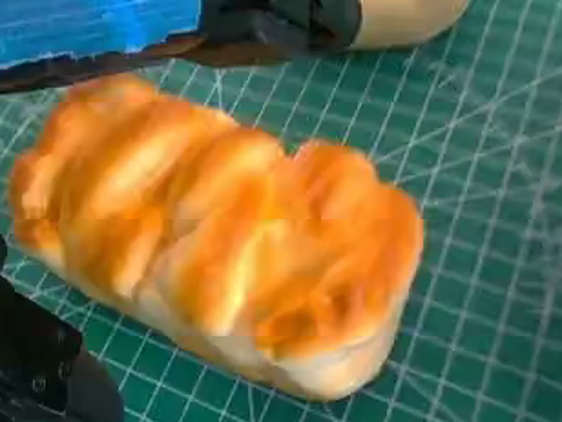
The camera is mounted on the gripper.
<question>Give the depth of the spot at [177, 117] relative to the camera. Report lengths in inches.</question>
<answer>7</answer>
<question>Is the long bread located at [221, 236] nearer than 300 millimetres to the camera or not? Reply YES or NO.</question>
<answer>YES</answer>
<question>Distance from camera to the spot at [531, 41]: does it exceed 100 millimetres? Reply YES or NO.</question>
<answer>YES</answer>
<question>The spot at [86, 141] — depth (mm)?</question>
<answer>186</answer>
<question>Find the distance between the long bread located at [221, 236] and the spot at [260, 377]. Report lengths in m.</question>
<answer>0.04</answer>
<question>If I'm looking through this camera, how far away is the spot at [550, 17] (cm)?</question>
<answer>24</answer>
